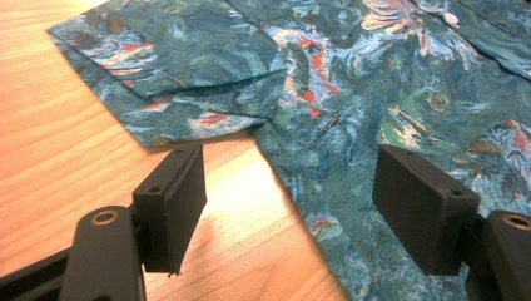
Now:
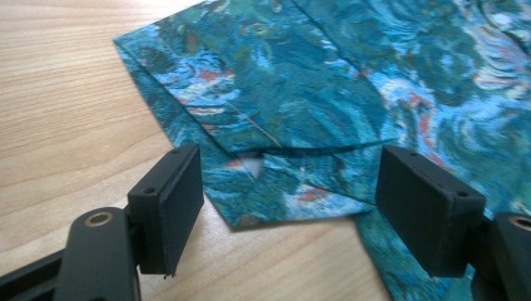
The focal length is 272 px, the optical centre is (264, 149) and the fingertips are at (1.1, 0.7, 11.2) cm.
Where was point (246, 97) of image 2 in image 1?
[162, 59]
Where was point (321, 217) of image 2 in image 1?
[222, 134]
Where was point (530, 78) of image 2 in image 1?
[409, 19]
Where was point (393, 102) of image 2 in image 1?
[283, 44]
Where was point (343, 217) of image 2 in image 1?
[241, 132]
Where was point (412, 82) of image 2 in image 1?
[305, 31]
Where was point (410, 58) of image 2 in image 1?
[310, 17]
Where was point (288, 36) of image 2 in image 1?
[200, 11]
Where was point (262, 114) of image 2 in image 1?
[173, 68]
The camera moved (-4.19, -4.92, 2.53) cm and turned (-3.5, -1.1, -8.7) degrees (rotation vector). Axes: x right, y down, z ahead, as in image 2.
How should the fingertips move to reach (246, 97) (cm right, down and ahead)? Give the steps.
Same point in image 1: (162, 59)
Lens distortion: small
Corrected for the turn = (162, 59) rotated by (3.5, 1.1, 8.7) degrees = (182, 26)
Disparity in y = 26 - 97 = -71 px
Pixels from centre = 26 - 149 = -123 px
Depth = (focal length * move down - pixels from centre * move ahead) / disparity = (272 * (-4.92) - (-123) * 2.53) / (-71) = (-1338.24 - (-311.19)) / (-71) = -1027.05 / (-71) = 14.5 cm
Right of the camera = (x - centre x) * depth / focal length = (246 - 264) * 14.5 / 272 = -1.0 cm
Down from the camera = (y - centre y) * depth / focal length = (97 - 149) * 14.5 / 272 = -2.8 cm
From the fingertips = (right, down, depth) - fingertips = (-1.0, -2.8, 14.5) - (1.1, 0.7, 11.2) = (-2.1, -3.5, 3.3) cm
Would the fingertips close on that exact spot? no
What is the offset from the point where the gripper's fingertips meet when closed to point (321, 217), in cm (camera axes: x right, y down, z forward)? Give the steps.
Same point in image 1: (222, 134)
Lens distortion: small
Corrected for the turn = (222, 134) rotated by (3.5, 1.1, 8.7) degrees = (231, 112)
Disparity in y = 112 - 217 = -105 px
Pixels from centre = 112 - 149 = -37 px
Depth = (focal length * move down - pixels from centre * move ahead) / disparity = (272 * (-4.92) - (-37) * 2.53) / (-105) = (-1338.24 - (-93.61)) / (-105) = -1244.63 / (-105) = 11.9 cm
Right of the camera = (x - centre x) * depth / focal length = (321 - 264) * 11.9 / 272 = 2.5 cm
Down from the camera = (y - centre y) * depth / focal length = (217 - 149) * 11.9 / 272 = 3.0 cm
From the fingertips = (right, down, depth) - fingertips = (2.5, 3.0, 11.9) - (1.1, 0.7, 11.2) = (1.4, 2.3, 0.7) cm
Would the fingertips close on that exact spot? no
